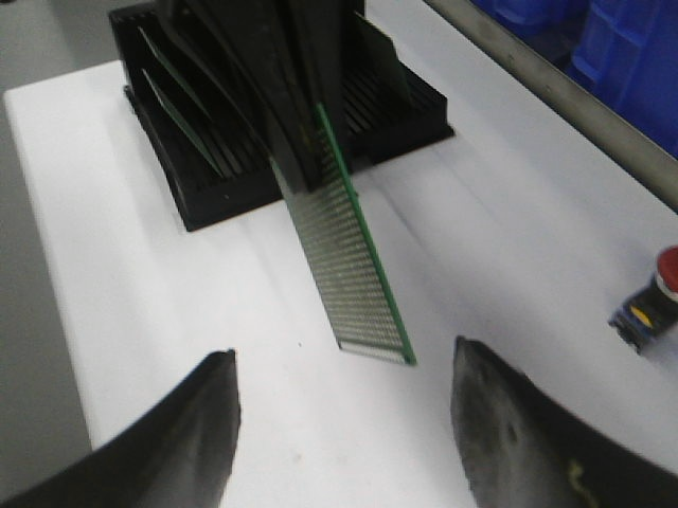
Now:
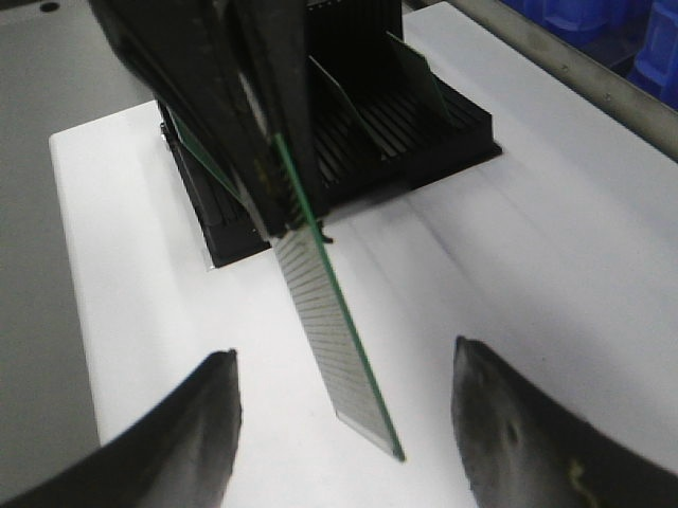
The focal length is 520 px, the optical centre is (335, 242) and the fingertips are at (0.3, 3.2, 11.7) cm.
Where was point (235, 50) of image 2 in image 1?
[285, 31]
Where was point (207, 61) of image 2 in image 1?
[265, 39]
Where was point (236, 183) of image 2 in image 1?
[274, 143]
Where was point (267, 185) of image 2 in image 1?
[308, 146]
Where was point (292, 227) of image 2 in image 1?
[324, 183]
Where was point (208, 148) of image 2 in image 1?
[245, 113]
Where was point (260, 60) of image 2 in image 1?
[305, 41]
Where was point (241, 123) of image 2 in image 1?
[289, 93]
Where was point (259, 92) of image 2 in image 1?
[302, 68]
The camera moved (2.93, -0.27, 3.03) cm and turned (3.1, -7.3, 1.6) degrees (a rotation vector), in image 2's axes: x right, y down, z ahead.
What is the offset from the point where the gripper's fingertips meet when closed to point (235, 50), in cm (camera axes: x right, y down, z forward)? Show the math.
In image 1: (285, 31)
Lens distortion: small
Corrected for the turn = (285, 31) rotated by (-3.1, 7.3, -1.6) degrees = (346, 65)
Parallax in x = 346 - 235 = 111 px
Pixels from centre = 346 - 335 = 11 px
Depth = (focal length * move right - pixels from centre * move ahead) / parallax = (520 * 2.93 - 11 * 3.03) / 111 = (1523.6 - 33.33) / 111 = 1490.27 / 111 = 13.4 cm
Right of the camera = (x - centre x) * depth / focal length = (235 - 335) * 13.4 / 520 = -2.6 cm
Down from the camera = (y - centre y) * depth / focal length = (50 - 242) * 13.4 / 520 = -4.9 cm
Offset = (right, down, depth) - fingertips = (-2.6, -4.9, 13.4) - (0.3, 3.2, 11.7) = (-2.9, -8.1, 1.7) cm
Would the fingertips close on that exact spot? no
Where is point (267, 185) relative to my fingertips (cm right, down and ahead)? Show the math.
In image 1: (308, 146)
Lens distortion: small
Corrected for the turn = (308, 146) rotated by (-3.1, 7.3, -1.6) degrees = (372, 175)
Parallax in x = 372 - 267 = 105 px
Pixels from centre = 372 - 335 = 37 px
Depth = (focal length * move right - pixels from centre * move ahead) / parallax = (520 * 2.93 - 37 * 3.03) / 105 = (1523.6 - 112.11) / 105 = 1411.49 / 105 = 13.4 cm
Right of the camera = (x - centre x) * depth / focal length = (267 - 335) * 13.4 / 520 = -1.8 cm
Down from the camera = (y - centre y) * depth / focal length = (185 - 242) * 13.4 / 520 = -1.5 cm
Offset = (right, down, depth) - fingertips = (-1.8, -1.5, 13.4) - (0.3, 3.2, 11.7) = (-2.1, -4.7, 1.7) cm
Would the fingertips close on that exact spot? no
